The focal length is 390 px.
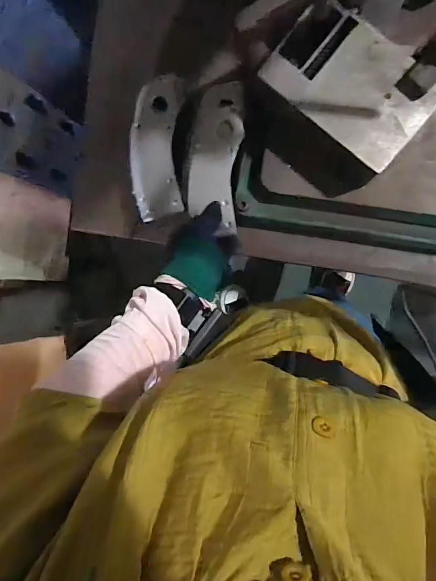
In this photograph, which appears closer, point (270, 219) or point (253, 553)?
point (253, 553)

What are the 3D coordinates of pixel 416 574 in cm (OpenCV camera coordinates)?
(9.1, 13.0, 17.9)

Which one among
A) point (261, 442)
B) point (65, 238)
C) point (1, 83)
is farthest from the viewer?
point (65, 238)

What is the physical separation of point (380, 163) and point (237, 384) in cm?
31.4

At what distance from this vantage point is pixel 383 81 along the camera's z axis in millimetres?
438

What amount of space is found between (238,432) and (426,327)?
3.909ft

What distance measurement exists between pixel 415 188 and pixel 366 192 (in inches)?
2.43

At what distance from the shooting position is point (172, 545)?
0.190 meters

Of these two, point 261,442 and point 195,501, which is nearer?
point 195,501

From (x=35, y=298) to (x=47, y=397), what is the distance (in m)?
1.248

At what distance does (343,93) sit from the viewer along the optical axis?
444 mm

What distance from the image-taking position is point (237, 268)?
4.448ft

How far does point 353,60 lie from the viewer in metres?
0.439

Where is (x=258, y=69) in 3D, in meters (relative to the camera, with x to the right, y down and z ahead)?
(0.047, -0.254, 0.449)

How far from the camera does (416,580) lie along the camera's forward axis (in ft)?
0.583

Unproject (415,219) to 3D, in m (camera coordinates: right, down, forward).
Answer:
(0.275, -0.099, 0.545)

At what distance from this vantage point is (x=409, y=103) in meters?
0.433

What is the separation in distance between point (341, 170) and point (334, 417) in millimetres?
392

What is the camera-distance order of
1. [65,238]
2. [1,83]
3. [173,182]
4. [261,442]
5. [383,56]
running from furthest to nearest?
[65,238]
[1,83]
[173,182]
[383,56]
[261,442]

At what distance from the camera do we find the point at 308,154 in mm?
535

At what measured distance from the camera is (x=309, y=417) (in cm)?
23.5

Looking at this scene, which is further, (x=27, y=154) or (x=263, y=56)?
(x=27, y=154)

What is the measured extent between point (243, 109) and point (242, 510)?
1.582 feet
